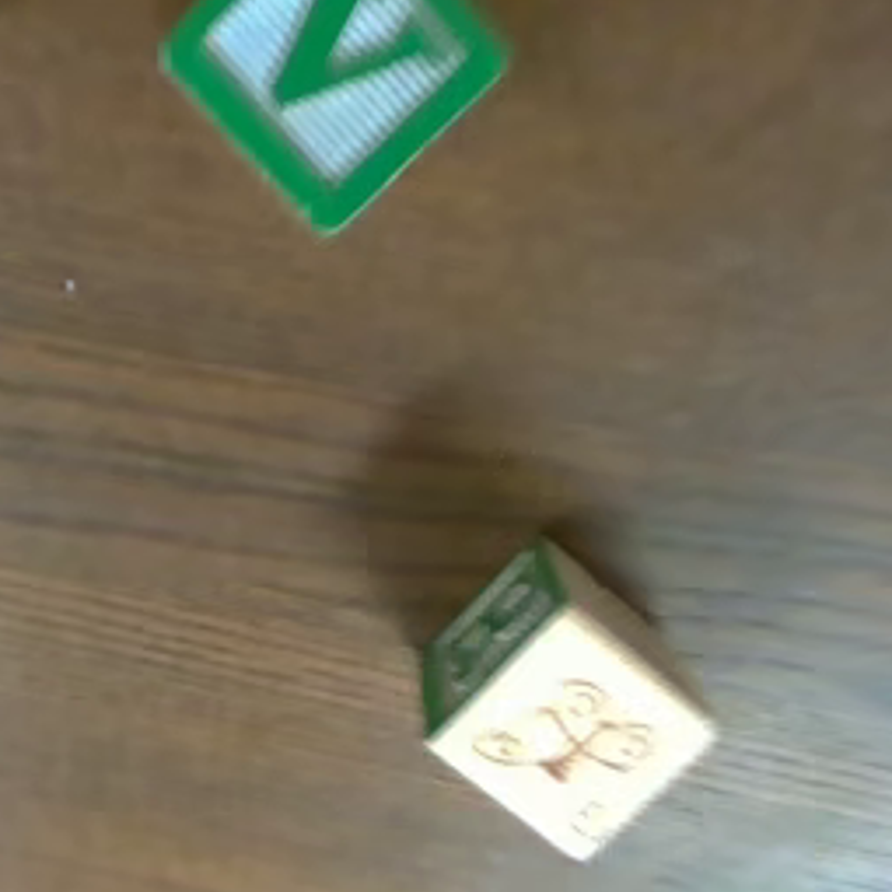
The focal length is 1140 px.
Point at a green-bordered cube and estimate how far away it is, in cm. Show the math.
Pixel: (564, 708)
Opposite edges: (465, 612), (653, 800)
Size in pixels = √((653 - 465)² + (800 - 612)²) = 266 px
True size ≈ 4.0 cm
Depth = focal length × true size / size in pixels = 1140 × 4.0 / 266 = 17.1 cm
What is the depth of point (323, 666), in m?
0.19
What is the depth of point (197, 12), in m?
0.13
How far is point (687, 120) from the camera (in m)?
0.16
